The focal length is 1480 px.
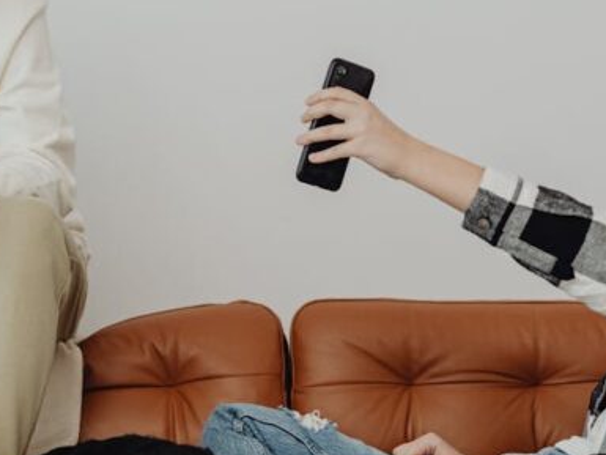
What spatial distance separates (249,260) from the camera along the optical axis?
2.93 metres

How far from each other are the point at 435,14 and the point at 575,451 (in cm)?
112

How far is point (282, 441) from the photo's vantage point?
2.18 m

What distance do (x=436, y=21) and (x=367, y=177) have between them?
13.1 inches

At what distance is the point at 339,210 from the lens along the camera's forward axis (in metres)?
2.93

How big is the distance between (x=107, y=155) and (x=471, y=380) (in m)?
0.92

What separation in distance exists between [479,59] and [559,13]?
0.58 feet

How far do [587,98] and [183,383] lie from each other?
994mm

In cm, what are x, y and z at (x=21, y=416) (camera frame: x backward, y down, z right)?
(-209, 27, -40)

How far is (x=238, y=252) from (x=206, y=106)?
30 cm

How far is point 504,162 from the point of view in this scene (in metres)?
2.90

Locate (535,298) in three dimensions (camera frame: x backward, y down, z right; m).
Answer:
(-2.86, 0.14, 0.45)

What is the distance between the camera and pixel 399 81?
2.89 meters

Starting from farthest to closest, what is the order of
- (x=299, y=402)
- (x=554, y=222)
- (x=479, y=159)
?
(x=479, y=159), (x=299, y=402), (x=554, y=222)

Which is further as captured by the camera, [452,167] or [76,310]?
[76,310]

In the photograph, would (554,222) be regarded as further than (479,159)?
No

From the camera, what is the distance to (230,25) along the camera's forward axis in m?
2.92

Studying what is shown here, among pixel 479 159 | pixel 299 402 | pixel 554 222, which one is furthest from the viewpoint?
pixel 479 159

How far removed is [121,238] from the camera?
116 inches

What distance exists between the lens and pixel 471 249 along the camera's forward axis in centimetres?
292

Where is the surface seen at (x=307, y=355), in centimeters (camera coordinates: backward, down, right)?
(-247, 21, 1)

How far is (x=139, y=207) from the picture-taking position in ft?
9.67

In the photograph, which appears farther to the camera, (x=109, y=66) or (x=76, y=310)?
(x=109, y=66)
